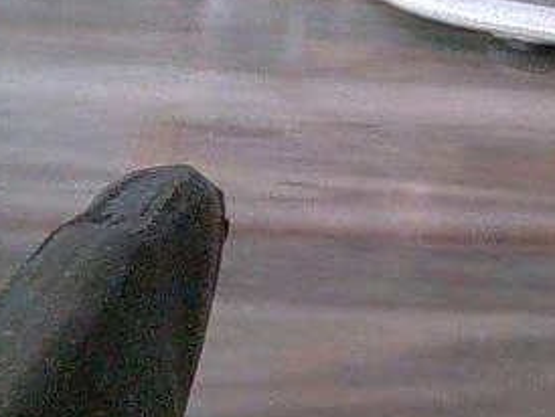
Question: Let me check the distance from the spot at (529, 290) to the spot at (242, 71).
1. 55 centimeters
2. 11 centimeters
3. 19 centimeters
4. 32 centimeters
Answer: 3. 19 centimeters

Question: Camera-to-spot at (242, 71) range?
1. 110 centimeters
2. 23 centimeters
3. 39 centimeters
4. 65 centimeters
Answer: 3. 39 centimeters

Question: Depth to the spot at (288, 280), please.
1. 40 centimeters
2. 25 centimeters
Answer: 2. 25 centimeters

